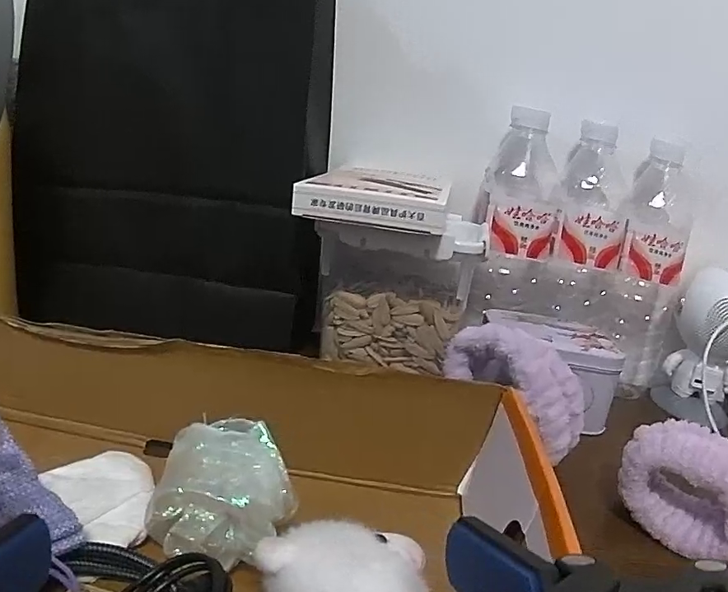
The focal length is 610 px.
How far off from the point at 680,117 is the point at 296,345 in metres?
0.41

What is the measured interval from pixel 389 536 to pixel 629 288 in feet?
1.19

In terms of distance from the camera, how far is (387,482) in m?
0.33

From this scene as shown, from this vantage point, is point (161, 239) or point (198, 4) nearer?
point (198, 4)

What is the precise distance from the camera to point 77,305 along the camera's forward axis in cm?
47.1

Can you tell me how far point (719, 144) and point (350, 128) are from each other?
1.151ft

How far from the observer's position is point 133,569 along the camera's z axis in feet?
0.70

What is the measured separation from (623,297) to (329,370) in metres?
0.31

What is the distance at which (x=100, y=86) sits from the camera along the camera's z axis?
437mm

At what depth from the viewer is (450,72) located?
0.51 m

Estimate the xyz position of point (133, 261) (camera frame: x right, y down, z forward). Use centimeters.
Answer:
(-18.1, -3.0, 46.0)

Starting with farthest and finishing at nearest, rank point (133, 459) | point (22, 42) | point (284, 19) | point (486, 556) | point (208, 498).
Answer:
point (22, 42)
point (284, 19)
point (133, 459)
point (208, 498)
point (486, 556)

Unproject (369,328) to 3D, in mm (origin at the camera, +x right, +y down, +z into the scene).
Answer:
(4, 23, 436)

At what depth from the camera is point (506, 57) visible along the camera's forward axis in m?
0.50

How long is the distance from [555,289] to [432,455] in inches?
9.24

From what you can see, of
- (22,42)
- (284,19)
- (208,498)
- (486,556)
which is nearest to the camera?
(486,556)

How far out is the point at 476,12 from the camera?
1.622 ft

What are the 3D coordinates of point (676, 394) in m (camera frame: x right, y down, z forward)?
(0.297, 0.081, 0.517)

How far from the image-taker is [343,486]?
12.74 inches

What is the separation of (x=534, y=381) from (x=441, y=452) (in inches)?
2.81

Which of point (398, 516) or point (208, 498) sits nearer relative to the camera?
point (208, 498)

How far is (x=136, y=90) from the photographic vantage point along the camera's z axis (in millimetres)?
434

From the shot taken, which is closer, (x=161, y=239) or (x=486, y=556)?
(x=486, y=556)
